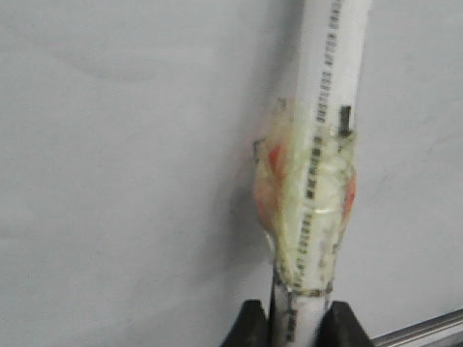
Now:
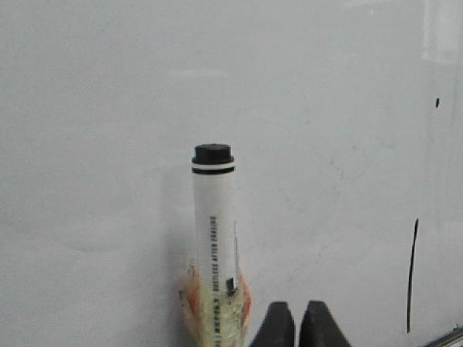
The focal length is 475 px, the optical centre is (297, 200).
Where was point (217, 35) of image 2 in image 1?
out of view
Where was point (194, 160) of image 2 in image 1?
out of view
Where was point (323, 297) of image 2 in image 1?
[419, 211]
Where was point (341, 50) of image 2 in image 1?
out of view
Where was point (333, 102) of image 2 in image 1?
out of view
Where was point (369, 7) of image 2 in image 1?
out of view
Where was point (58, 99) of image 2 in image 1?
out of view
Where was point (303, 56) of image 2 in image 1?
out of view
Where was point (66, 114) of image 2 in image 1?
out of view
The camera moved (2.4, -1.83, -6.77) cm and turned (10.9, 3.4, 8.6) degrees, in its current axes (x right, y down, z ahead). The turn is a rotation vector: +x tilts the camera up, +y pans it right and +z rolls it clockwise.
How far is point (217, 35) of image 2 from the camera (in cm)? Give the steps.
Same point in image 1: out of view, so can't triangulate
Depth by eye ≈ 18.1 cm
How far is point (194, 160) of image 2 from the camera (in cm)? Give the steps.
Same point in image 1: out of view, so can't triangulate
Depth by eye ≈ 16.6 cm
